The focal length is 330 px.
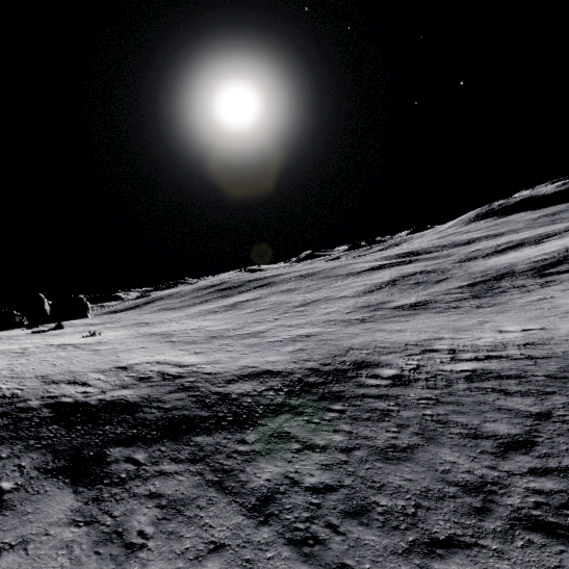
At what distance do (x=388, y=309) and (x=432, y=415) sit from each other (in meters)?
19.5

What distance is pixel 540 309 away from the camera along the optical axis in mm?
23501

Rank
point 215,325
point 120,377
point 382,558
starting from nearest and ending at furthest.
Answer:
point 382,558 < point 120,377 < point 215,325

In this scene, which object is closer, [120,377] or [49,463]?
[49,463]

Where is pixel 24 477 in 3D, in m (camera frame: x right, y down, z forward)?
(-9.75, 7.29, 11.77)

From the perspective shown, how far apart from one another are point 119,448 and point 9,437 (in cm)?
570

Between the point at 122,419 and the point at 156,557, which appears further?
the point at 122,419

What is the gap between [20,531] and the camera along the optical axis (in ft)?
31.1

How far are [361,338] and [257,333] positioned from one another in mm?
10712

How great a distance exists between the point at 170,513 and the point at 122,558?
64.2 inches

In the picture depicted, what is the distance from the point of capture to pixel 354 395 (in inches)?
621

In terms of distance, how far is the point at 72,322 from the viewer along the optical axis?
69.4 metres

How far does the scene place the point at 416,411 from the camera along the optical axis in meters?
13.6

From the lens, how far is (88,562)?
8462 mm

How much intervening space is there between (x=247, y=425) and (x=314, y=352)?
938cm

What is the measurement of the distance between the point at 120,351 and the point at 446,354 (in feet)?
83.8

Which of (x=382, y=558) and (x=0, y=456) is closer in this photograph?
(x=382, y=558)

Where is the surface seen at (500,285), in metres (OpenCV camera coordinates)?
(20.79, 0.26, 33.22)

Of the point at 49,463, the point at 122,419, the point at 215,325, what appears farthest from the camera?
the point at 215,325

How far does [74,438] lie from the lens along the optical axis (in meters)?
14.3

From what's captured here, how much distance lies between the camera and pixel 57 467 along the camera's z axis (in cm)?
1239

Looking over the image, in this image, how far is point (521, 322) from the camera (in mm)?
21518

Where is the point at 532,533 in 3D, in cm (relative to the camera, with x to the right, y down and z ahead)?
(575, 583, 788)
